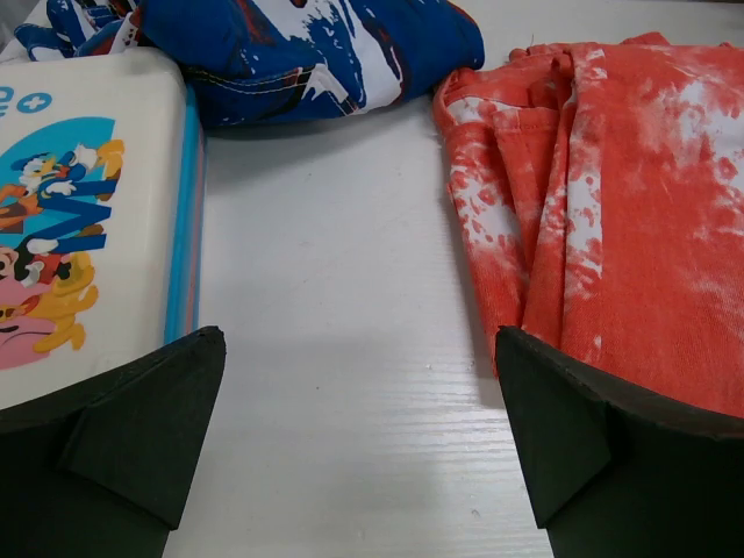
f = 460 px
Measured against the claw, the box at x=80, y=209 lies left.
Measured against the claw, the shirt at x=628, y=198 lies right.
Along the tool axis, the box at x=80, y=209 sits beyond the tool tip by 5cm.
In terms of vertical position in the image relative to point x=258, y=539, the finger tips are further up.
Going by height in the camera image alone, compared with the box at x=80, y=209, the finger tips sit lower.
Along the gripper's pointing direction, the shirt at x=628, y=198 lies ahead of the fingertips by 11cm.
